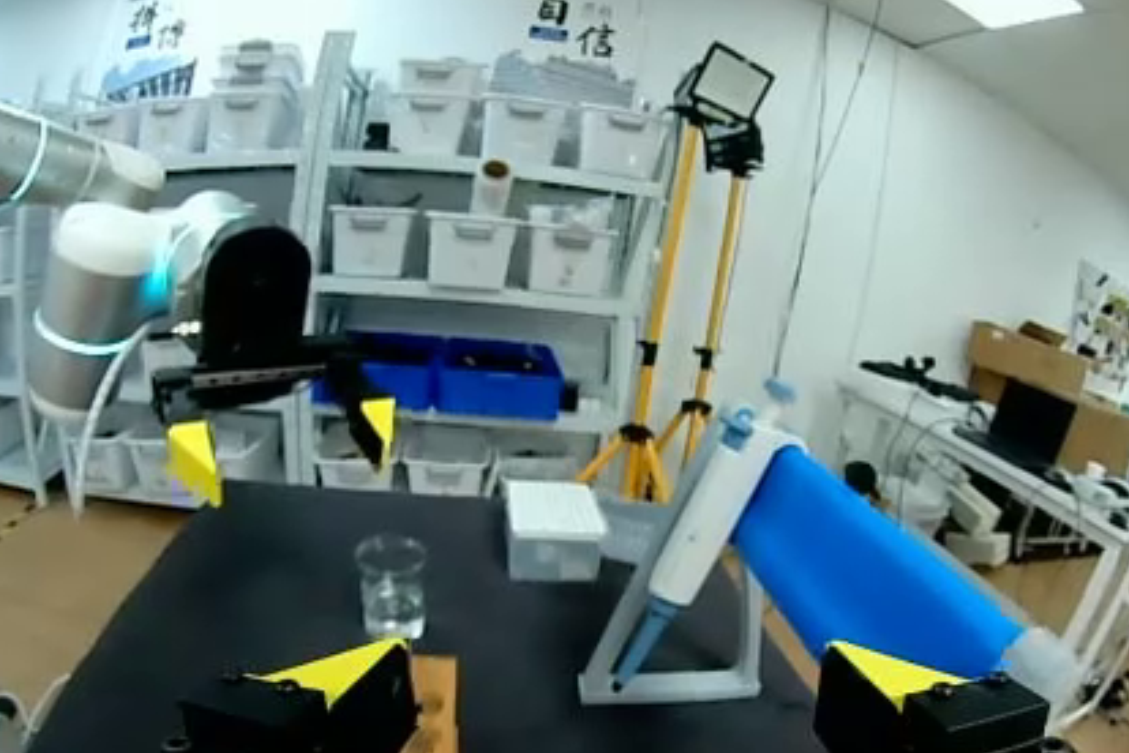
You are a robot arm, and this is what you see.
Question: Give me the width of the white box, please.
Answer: About 11 centimeters

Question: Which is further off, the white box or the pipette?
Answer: The white box

